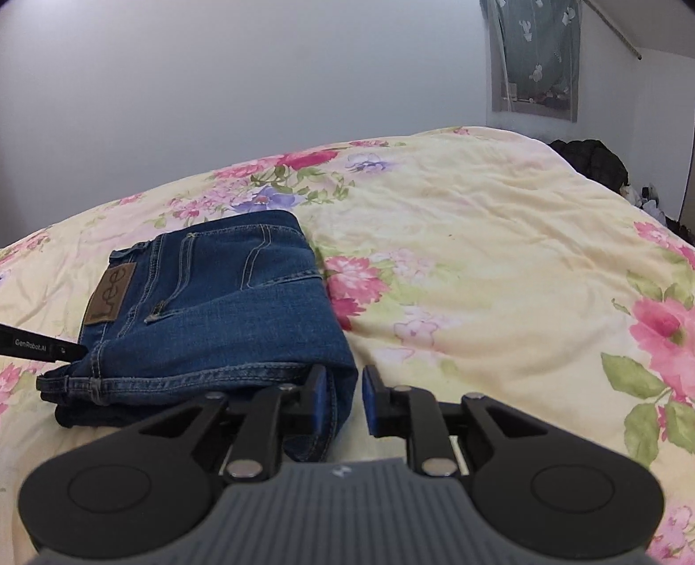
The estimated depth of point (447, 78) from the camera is 64.2 inches.
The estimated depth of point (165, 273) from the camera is 11.3 inches.
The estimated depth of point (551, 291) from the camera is 10.3 inches.
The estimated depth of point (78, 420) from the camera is 7.1 inches.
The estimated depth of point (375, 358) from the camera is 8.8 inches.
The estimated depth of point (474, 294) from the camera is 10.7 inches.
